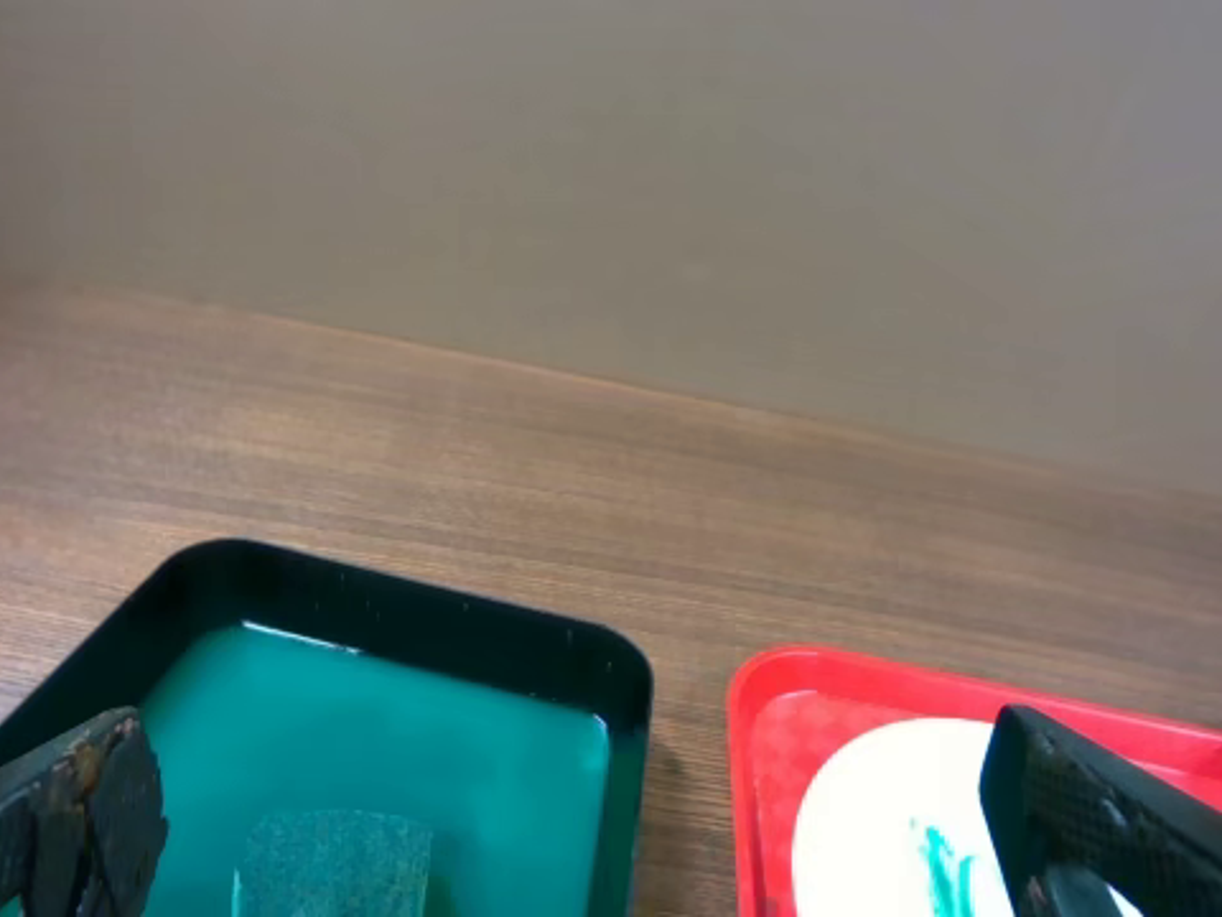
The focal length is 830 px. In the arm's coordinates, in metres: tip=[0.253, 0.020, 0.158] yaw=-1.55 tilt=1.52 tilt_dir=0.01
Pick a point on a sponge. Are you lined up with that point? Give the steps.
Sponge: at (342, 862)
Going straight down, the gripper lands: below the image
Offset right in the image ~ -0.040 m
Offset up in the image ~ 0.077 m
Image right, in the arm's axes = (cos(yaw), sin(yaw)) = (cos(-1.55), sin(-1.55)) = (0.021, -1.000)
Image up, in the arm's axes = (-sin(yaw), cos(yaw)) = (1.000, 0.021)
Move = offset right * image right + offset up * image up = -0.040 * (0.021, -1.000) + 0.077 * (1.000, 0.021) = (0.076, 0.042) m
Target = tip + move = (0.253, 0.020) + (0.076, 0.042) = (0.329, 0.062) m
Length of the move = sqrt(0.076**2 + 0.042**2) = 0.087 m
Lined up (within 0.02 m)? 0.087 >= 0.02, so no
